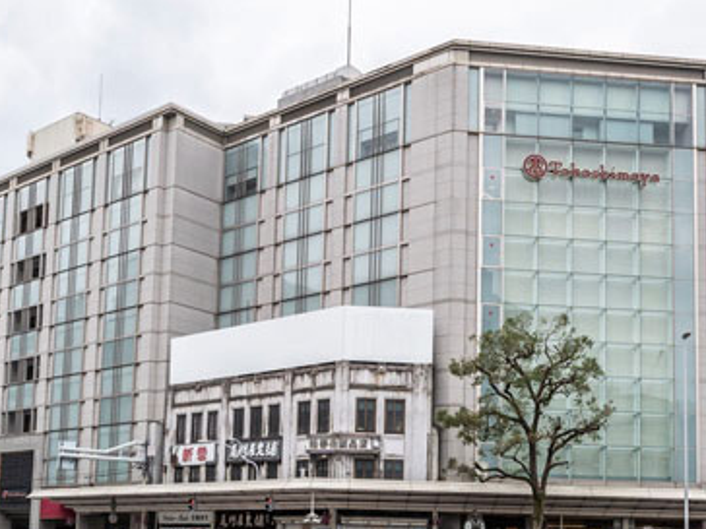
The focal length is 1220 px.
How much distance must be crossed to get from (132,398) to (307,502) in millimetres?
19662

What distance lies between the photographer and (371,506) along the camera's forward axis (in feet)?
198

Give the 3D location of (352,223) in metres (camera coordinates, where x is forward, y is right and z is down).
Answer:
(71.15, -0.06, -2.37)

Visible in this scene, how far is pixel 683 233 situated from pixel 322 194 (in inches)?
827

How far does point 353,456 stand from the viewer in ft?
201

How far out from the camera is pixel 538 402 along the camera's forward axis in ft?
177

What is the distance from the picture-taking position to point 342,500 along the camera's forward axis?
60265 millimetres

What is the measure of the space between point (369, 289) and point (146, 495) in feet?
56.7

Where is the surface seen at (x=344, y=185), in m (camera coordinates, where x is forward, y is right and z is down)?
(71.98, -0.52, -4.68)

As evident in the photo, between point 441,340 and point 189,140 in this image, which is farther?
point 189,140

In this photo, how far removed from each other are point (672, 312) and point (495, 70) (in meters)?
16.2

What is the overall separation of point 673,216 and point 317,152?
70.2ft

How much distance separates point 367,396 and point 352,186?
1451 centimetres

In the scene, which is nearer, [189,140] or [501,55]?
[501,55]

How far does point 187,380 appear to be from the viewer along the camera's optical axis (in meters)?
72.1

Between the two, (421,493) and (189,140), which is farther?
(189,140)

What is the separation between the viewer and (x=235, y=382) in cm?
6873

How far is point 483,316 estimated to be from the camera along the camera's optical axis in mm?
64437

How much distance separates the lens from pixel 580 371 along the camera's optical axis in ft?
182

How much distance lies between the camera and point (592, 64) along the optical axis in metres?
67.0

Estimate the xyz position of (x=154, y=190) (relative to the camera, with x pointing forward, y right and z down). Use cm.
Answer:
(7813, -1272, -471)
